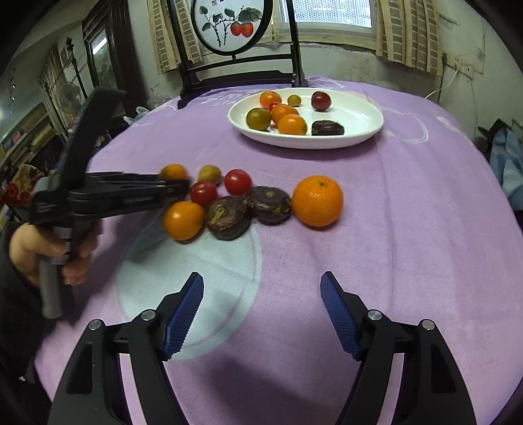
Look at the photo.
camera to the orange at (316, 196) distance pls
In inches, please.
About 6.1 in
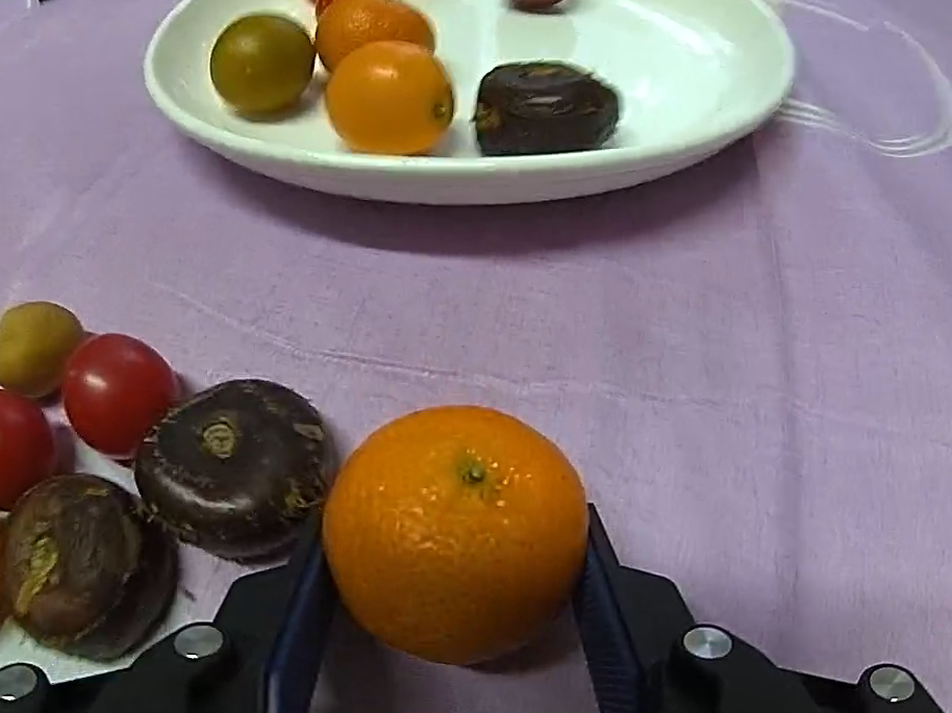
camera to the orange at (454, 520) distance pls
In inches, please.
About 3.7 in
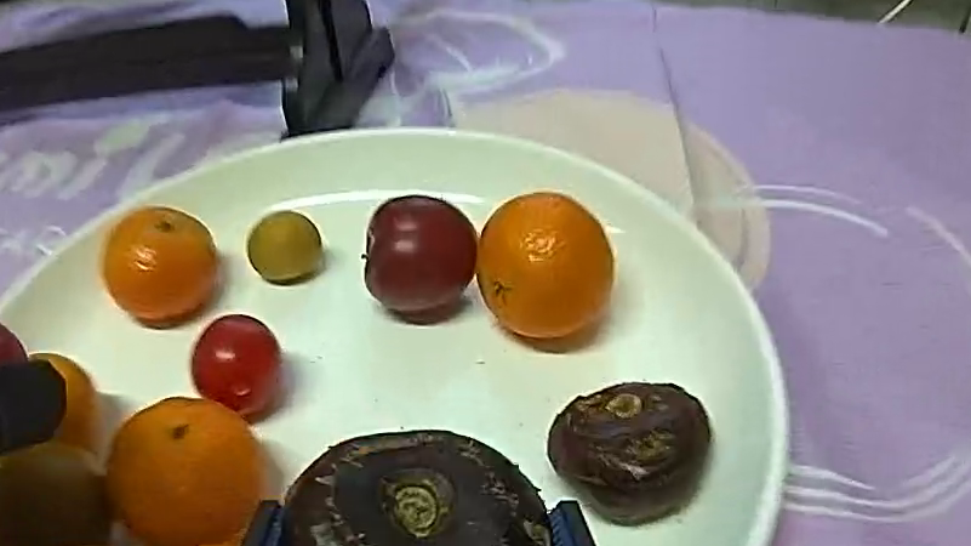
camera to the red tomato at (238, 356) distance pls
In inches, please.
About 8.5 in
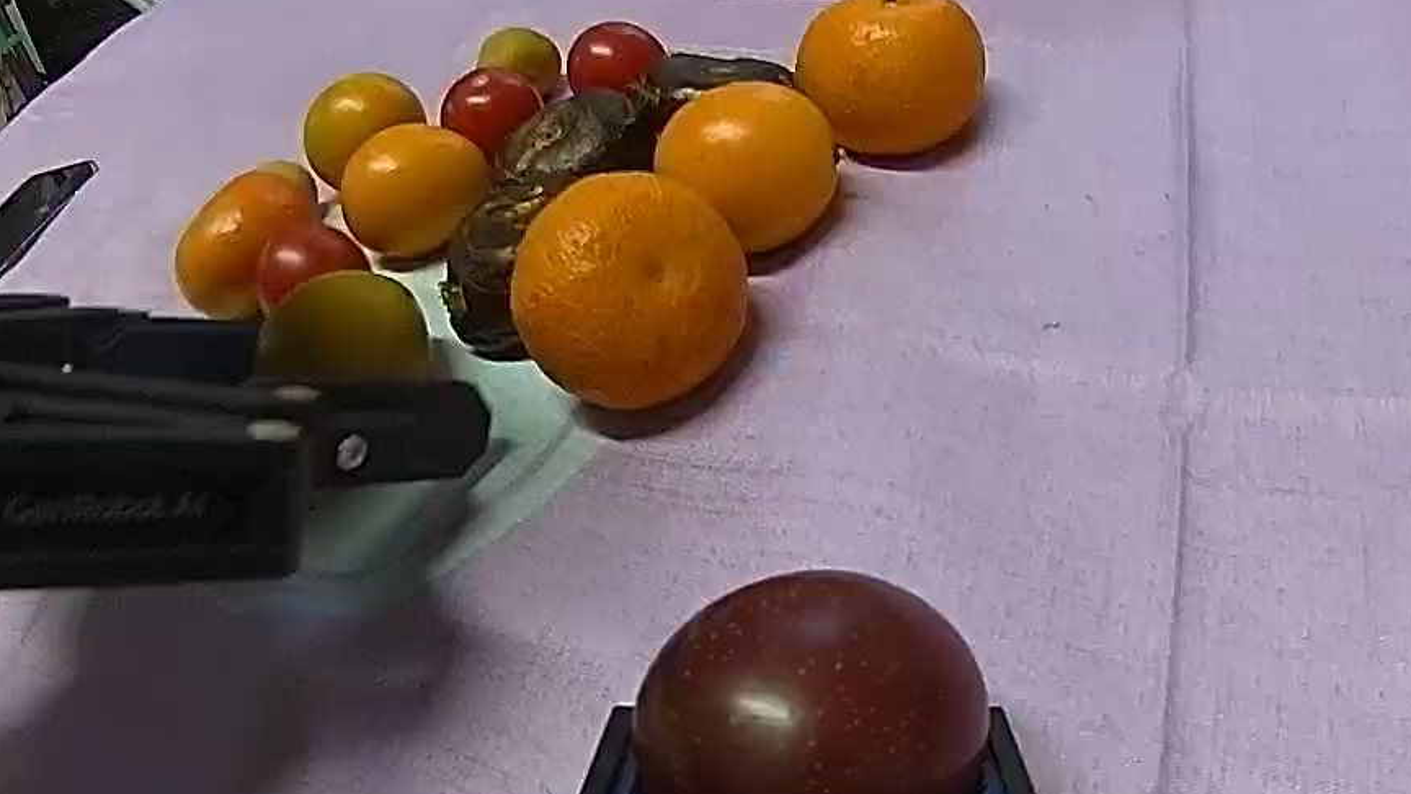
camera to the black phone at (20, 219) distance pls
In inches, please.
About 13.8 in
